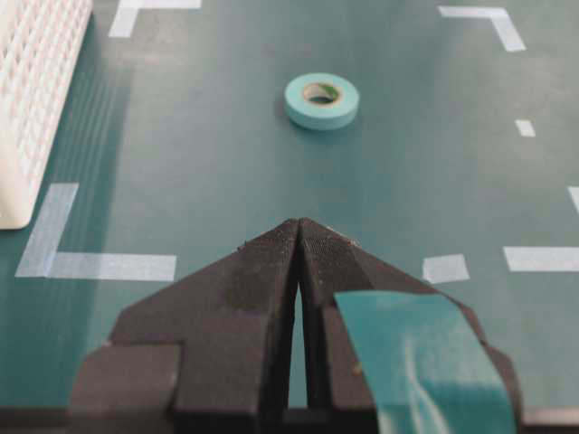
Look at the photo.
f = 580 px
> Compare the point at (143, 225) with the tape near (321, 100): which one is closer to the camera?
Closer: the point at (143, 225)
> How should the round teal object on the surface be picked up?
It should be grasped gently by its outer sides, without squeezing it out of shape.
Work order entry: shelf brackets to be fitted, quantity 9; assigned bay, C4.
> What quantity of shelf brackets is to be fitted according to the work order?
9 shelf brackets
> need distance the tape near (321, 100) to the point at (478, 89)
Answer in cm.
My estimate is 12 centimetres.
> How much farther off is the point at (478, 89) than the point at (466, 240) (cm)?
Just about 10 centimetres.
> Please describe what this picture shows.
A dark gripper is seen above a dark green surface marked with pale strips, with a teal roll of tape lying ahead and part of a white perforated object at the left edge.
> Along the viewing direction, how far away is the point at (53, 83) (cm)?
It's roughly 38 centimetres from the lens.
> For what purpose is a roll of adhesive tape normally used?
It is normally used to bind, seal or mark items by sticking to their surfaces.
